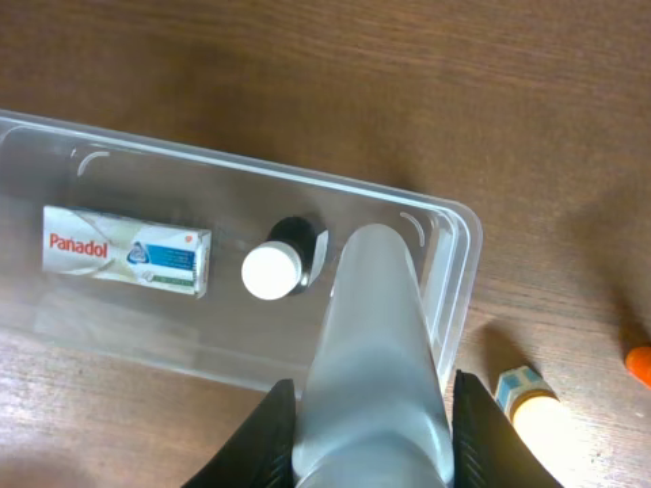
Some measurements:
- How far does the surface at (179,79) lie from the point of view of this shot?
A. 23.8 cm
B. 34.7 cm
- B.
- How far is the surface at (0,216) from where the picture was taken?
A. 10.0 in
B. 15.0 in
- B.
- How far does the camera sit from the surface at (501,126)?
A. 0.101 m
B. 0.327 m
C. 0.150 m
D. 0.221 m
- B.
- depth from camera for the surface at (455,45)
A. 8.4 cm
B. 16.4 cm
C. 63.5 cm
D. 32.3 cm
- D.
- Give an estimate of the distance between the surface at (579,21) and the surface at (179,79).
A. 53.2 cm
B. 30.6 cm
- B.
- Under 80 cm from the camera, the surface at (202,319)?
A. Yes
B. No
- A.
